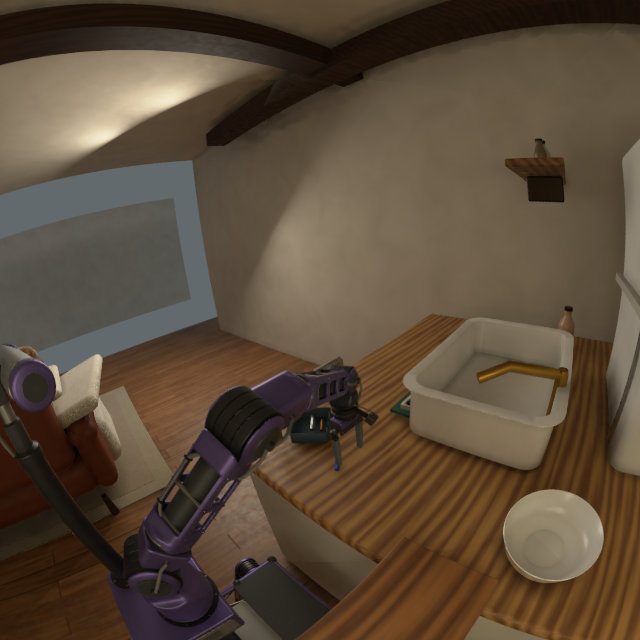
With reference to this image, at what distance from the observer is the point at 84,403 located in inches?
54.12

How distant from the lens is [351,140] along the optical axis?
89.60 inches

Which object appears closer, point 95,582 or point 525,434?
point 525,434

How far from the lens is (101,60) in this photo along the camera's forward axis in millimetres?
1129

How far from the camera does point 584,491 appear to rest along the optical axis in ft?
1.752

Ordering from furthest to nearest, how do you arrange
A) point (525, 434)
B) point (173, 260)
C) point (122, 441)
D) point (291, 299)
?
point (173, 260), point (291, 299), point (122, 441), point (525, 434)

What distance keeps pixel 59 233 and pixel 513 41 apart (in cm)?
884.1

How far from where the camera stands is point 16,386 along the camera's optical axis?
247mm

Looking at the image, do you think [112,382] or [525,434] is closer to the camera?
[525,434]

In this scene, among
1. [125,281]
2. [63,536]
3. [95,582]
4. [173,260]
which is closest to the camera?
[95,582]

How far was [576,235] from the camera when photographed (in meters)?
1.346

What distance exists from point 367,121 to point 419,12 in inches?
41.31

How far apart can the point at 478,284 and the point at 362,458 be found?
1581 millimetres

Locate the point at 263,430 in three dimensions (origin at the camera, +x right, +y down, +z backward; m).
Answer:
(-0.074, 0.144, -0.380)

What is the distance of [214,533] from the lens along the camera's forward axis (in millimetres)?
1446

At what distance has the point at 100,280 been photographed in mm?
6485

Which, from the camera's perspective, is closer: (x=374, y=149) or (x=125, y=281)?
(x=374, y=149)

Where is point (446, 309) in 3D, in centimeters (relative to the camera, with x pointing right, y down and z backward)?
(95.3, -7.9, -218.5)

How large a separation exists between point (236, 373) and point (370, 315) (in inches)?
70.06

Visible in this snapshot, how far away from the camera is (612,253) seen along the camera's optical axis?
1.199 m

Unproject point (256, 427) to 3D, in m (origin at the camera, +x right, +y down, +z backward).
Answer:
(-0.082, 0.139, -0.375)

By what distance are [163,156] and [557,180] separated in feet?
15.482

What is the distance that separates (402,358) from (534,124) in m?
1.663
